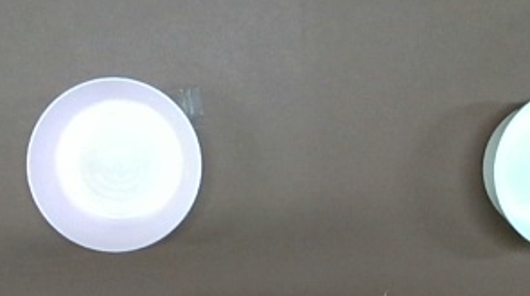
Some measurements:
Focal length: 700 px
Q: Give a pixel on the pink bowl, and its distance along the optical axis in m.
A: (114, 164), 0.521m
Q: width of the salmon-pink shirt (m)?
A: no salmon-pink shirt visible
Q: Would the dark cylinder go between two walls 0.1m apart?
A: not found
